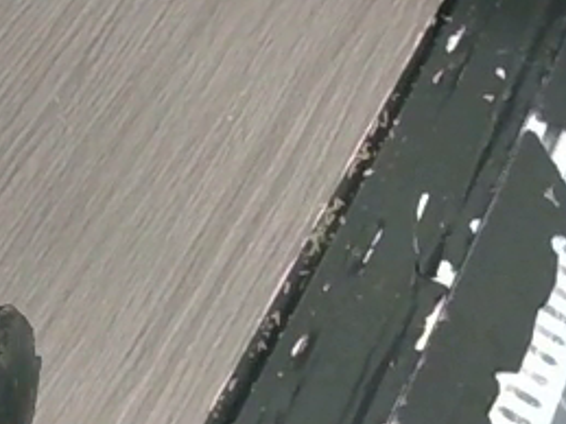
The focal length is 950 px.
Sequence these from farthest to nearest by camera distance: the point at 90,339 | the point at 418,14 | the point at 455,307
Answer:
the point at 418,14, the point at 455,307, the point at 90,339

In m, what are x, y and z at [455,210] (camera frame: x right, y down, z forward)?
(0.082, 0.000, 0.443)

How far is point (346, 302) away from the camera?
1.362 ft

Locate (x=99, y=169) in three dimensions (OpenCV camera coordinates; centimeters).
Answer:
(-7.8, -1.8, 41.2)

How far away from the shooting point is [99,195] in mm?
407

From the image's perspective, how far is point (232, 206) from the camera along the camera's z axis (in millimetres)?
419

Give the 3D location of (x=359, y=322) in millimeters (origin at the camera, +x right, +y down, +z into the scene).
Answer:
(34, 48, 413)

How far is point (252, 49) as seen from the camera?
448mm

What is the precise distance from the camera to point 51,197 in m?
0.403

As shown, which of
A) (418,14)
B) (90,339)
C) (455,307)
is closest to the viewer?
(90,339)

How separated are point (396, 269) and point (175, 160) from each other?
11.0 centimetres

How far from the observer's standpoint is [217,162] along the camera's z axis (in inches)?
16.71

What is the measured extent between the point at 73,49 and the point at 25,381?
0.989 feet

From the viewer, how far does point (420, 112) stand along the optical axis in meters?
0.457

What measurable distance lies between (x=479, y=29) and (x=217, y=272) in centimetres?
19.1

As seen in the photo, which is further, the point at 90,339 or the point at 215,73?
the point at 215,73

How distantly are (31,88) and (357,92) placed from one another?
149 millimetres

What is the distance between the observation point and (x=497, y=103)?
46.9cm

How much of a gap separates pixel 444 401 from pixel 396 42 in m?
0.178

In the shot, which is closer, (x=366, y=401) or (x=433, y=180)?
(x=366, y=401)

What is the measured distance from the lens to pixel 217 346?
1.300 feet

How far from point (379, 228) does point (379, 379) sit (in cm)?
7.0

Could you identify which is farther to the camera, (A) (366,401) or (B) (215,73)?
(B) (215,73)
